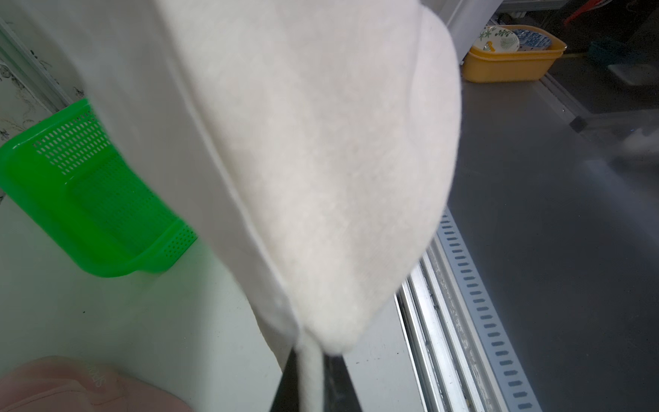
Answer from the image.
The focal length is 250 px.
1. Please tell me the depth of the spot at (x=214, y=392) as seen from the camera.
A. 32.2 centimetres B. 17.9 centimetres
A
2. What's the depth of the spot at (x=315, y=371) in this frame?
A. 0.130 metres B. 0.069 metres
B
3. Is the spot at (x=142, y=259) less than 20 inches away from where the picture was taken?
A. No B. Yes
B
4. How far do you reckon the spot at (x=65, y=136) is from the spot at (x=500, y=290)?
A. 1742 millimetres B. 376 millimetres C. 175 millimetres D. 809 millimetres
D
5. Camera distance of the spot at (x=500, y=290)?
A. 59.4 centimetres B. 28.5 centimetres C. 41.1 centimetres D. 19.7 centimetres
C
